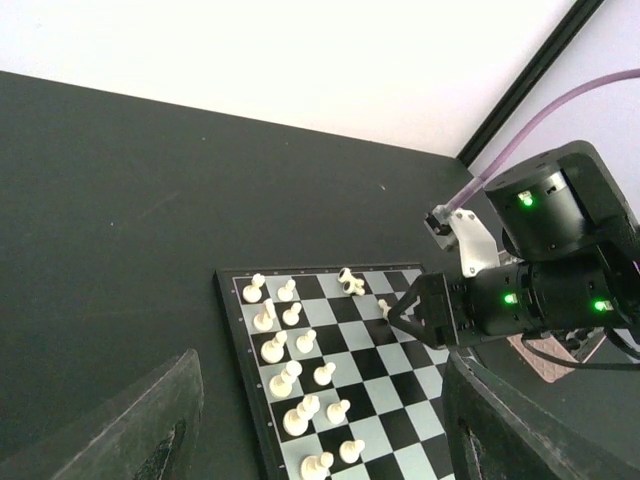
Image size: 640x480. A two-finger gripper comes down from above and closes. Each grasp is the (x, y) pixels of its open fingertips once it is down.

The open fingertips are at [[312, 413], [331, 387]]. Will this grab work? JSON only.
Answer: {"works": false, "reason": "slips"}

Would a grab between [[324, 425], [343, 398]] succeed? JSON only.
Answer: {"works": true}

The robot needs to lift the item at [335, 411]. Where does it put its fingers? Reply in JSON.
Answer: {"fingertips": [[318, 417], [352, 404]]}

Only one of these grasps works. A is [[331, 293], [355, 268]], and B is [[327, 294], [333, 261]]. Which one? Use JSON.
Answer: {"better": "A", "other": "misses"}

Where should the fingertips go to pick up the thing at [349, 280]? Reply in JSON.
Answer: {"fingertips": [[337, 258], [359, 311]]}

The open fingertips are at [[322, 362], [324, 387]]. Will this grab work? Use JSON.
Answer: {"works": true}

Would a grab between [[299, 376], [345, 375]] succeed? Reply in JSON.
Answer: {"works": true}

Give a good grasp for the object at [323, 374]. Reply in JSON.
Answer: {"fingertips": [[309, 395], [332, 356]]}

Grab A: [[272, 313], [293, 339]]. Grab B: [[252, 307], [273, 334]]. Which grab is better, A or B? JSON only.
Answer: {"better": "B", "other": "finger_hits_object"}

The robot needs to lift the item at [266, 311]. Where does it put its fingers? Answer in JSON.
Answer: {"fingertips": [[256, 306], [269, 335]]}

